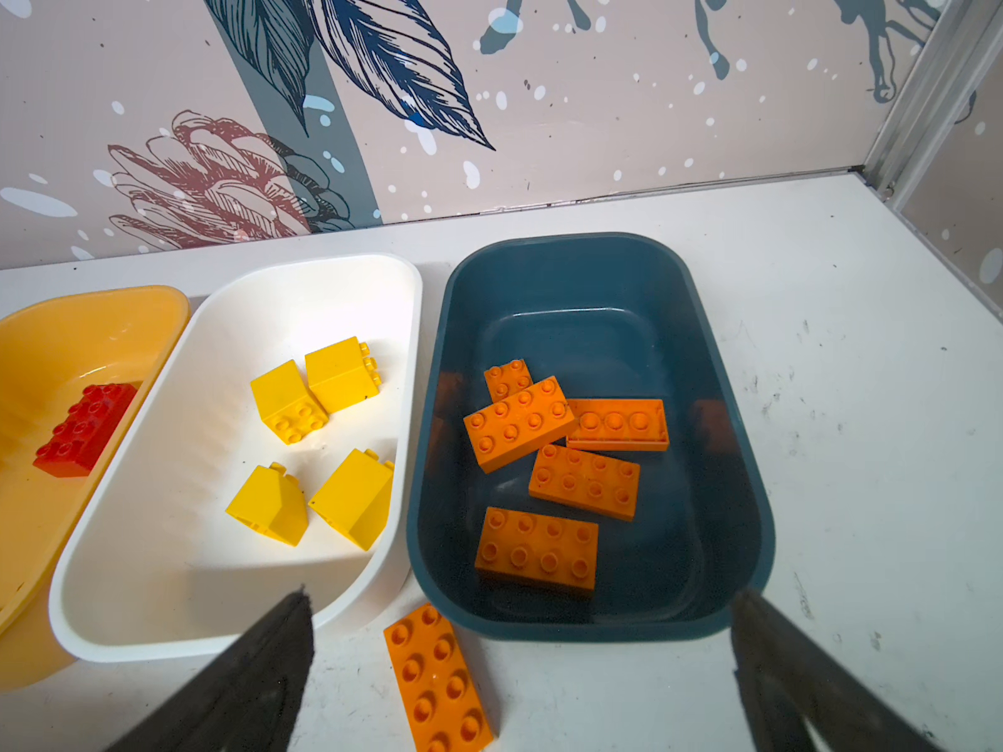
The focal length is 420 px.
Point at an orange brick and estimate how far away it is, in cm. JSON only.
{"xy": [437, 678], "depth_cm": 19.8}
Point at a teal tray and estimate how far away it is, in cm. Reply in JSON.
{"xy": [600, 274], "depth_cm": 32.7}
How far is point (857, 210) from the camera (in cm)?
40.5
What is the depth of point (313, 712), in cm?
21.1
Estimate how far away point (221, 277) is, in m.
0.430
